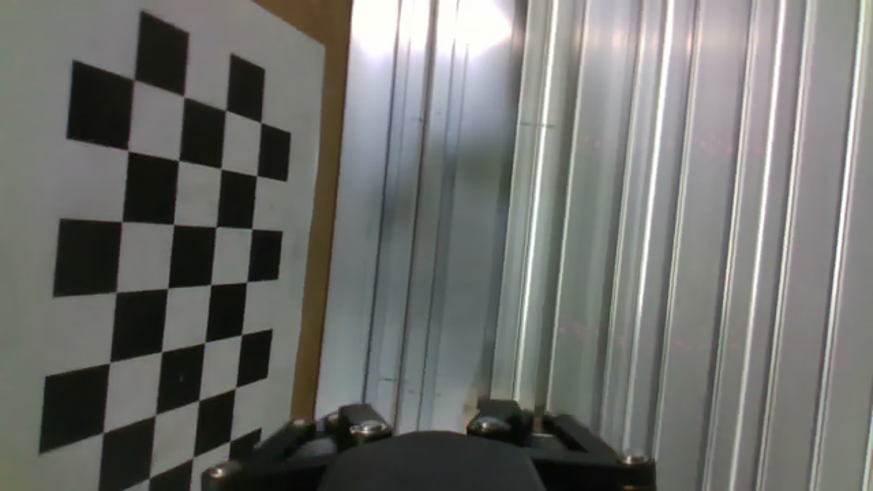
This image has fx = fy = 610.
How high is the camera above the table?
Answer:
approx. 0.425 m
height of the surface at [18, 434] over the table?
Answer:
approx. 0.203 m
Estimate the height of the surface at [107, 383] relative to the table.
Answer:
approx. 0.166 m
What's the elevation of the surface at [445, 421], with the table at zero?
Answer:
approx. 0.000 m
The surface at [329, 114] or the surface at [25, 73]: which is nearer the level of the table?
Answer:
the surface at [329, 114]
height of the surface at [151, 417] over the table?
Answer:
approx. 0.141 m
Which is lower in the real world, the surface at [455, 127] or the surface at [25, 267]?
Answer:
the surface at [455, 127]
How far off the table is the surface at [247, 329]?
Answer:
approx. 0.081 m
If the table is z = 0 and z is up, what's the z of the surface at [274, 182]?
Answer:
approx. 0.068 m
